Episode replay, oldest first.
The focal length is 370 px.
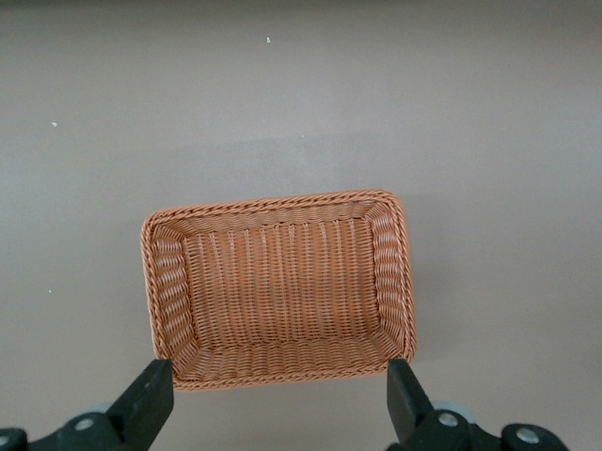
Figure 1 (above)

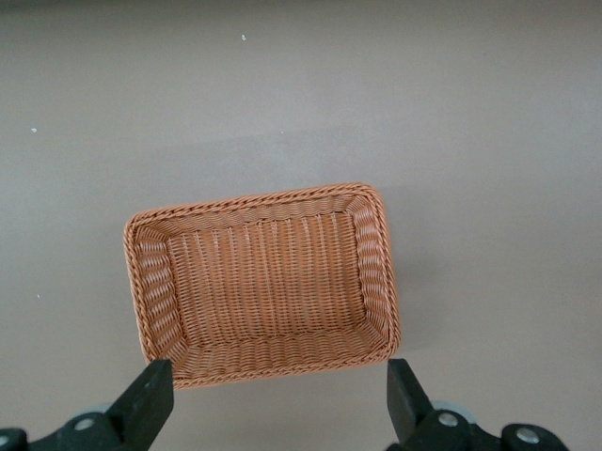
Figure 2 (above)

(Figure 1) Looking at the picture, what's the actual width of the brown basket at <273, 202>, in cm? 24 centimeters
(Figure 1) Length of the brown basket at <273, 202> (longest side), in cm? 34 centimeters
